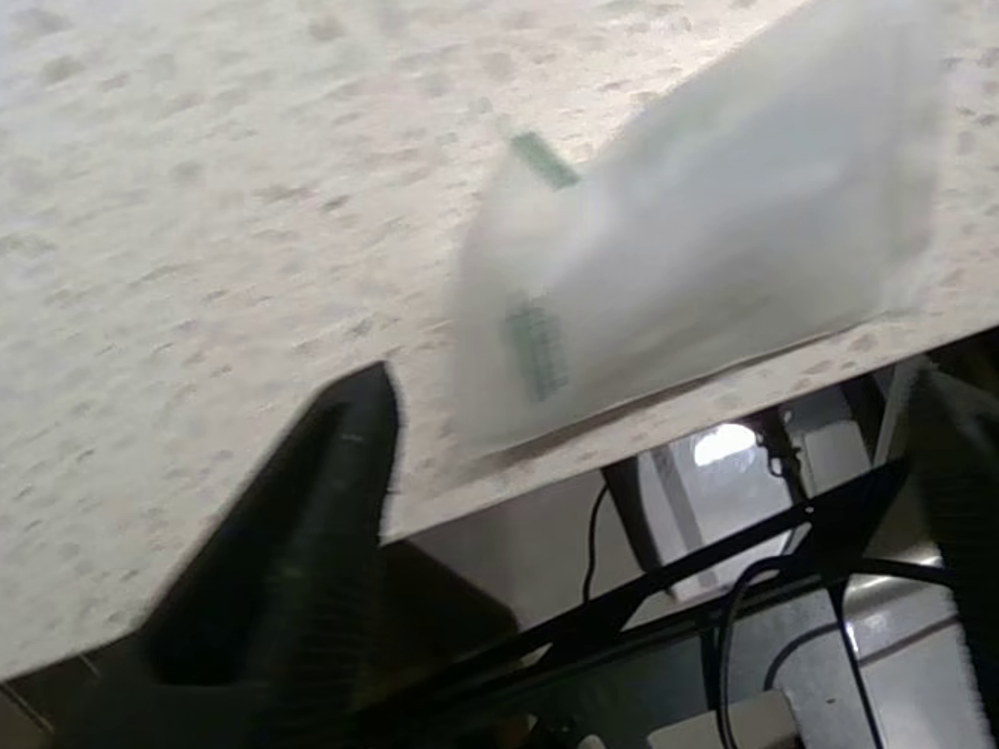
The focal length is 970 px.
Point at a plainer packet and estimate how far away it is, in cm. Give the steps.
Position in the image: (697, 258)
Edge pixels: (448, 315), (944, 111)
Apparent size = sqrt((944 - 448)**2 + (315 - 111)**2) = 536 px
Physical size ~ 9.5 cm
Depth = focal length * physical size / apparent size = 970 * 9.5 / 536 = 17.2 cm
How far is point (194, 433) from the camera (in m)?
0.188
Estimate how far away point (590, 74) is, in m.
0.159
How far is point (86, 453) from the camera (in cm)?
18.8
